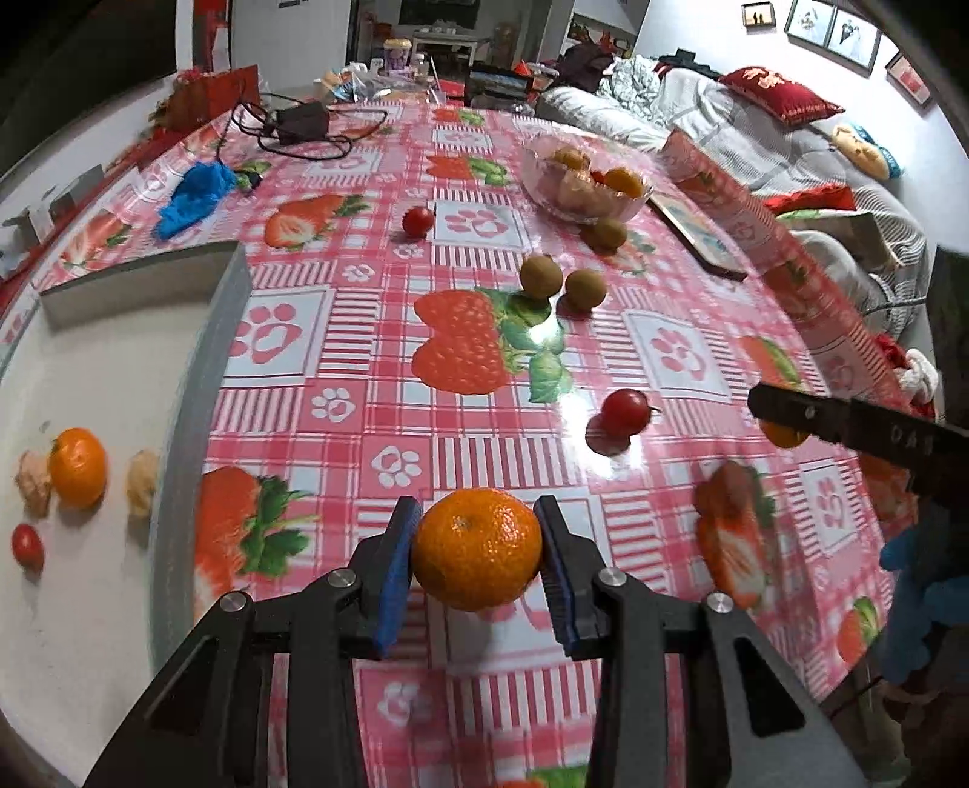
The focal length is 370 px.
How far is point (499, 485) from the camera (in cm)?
15.0
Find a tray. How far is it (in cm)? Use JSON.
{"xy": [200, 388], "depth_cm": 12.4}
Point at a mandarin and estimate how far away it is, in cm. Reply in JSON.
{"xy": [476, 548], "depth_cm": 9.0}
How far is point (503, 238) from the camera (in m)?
0.249
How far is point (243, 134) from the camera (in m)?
0.355
